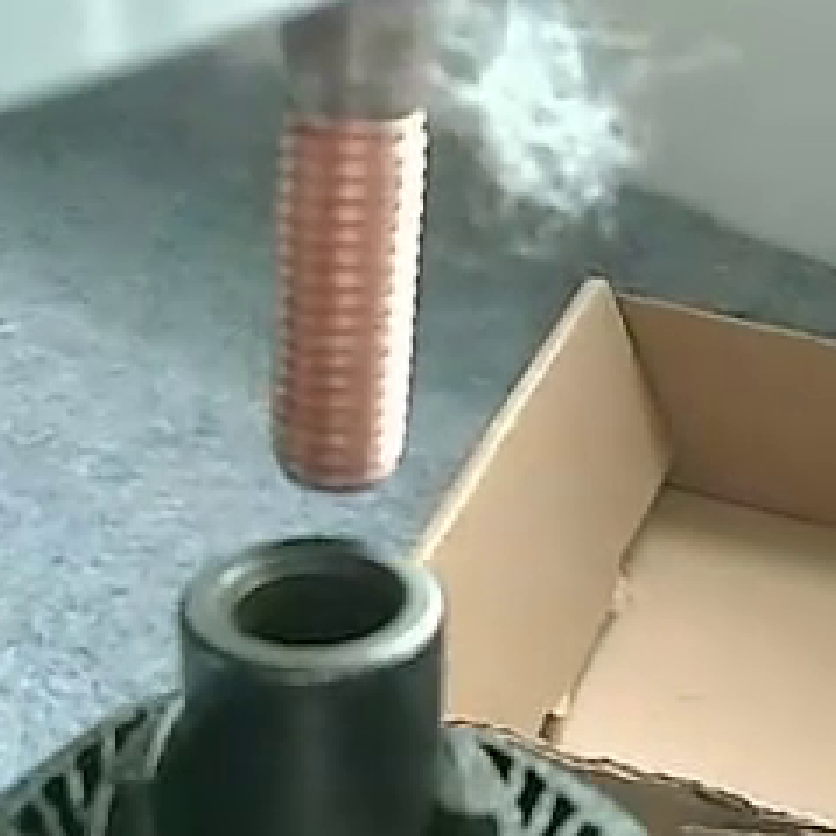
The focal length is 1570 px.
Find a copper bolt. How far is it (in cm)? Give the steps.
Pixel: (348, 218)
Edges: (345, 491), (352, 121)
Size in pixels = sqrt((352 - 345)^2 + (491 - 121)^2) = 370 px
True size ≈ 2.7 cm
Depth = focal length * true size / size in pixels = 1570 * 2.7 / 370 = 11.5 cm
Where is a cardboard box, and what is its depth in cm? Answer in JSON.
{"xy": [753, 561], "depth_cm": 36.9}
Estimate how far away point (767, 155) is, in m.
0.523
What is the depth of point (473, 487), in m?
0.298
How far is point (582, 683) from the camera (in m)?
0.329
